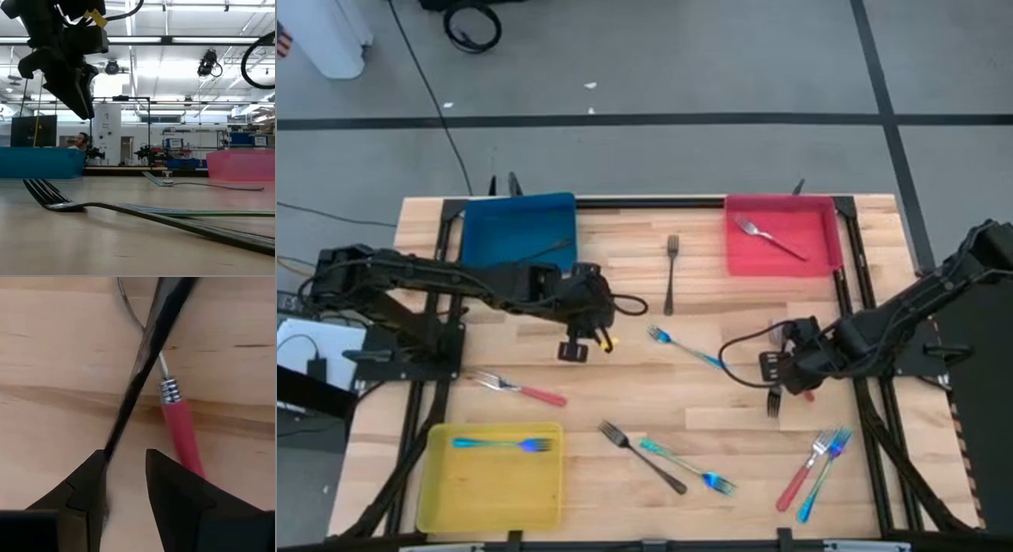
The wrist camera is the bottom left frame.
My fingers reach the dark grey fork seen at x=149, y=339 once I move 0.8 centimetres to the right, 4.9 centimetres up and 1.3 centimetres forward.
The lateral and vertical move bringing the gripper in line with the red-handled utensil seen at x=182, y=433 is 2.2 centimetres to the right and 1.2 centimetres up.
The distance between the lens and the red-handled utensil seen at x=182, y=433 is 10.6 centimetres.
